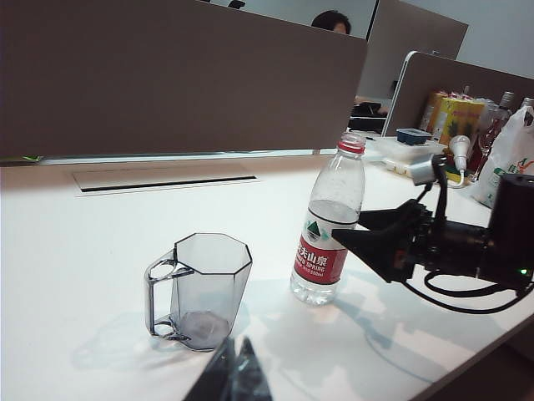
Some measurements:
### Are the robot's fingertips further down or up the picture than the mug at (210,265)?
Down

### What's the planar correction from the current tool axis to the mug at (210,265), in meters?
Left: 0.063 m; down: 0.183 m

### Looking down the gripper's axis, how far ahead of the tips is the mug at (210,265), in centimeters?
26.5 cm

